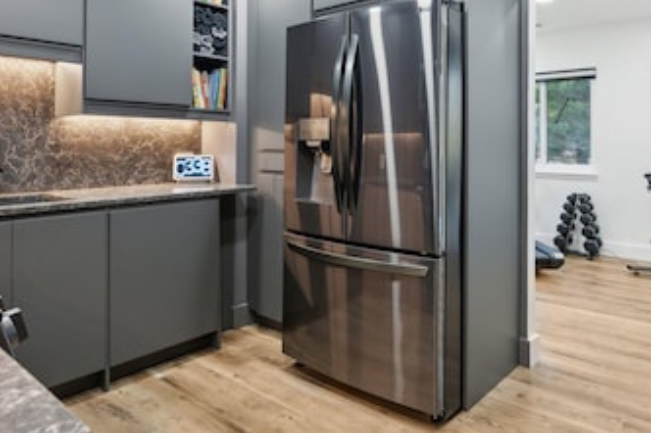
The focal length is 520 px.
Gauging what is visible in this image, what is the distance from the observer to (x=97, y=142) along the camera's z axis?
9.86 ft

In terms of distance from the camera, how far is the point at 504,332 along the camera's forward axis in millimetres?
2725

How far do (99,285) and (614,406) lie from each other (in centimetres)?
241

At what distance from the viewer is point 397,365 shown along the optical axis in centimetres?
241

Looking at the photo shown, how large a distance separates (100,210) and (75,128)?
2.43 feet

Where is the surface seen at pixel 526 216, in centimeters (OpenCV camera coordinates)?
(106, -2, 276)

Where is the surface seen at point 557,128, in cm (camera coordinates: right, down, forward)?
(262, -102, 576)

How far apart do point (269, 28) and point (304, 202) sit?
46.8 inches

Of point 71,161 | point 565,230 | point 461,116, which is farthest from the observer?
point 565,230

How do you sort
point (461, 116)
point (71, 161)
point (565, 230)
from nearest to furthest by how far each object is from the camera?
point (461, 116), point (71, 161), point (565, 230)

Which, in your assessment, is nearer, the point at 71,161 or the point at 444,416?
the point at 444,416

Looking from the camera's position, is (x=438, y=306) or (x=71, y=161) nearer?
(x=438, y=306)

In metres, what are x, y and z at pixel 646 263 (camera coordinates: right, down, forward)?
(3.08, 0.42, 5.08)

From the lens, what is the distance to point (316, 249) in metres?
2.65

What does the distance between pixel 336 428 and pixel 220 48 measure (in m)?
2.25

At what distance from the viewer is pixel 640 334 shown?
3.34 m

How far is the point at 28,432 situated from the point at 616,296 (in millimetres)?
4383

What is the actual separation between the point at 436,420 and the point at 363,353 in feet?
1.35

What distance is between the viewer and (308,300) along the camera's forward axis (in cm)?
274

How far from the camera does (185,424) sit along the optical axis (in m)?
2.34

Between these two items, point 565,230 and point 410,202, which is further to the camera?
point 565,230

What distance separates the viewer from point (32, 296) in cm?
228

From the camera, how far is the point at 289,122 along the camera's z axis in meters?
2.76
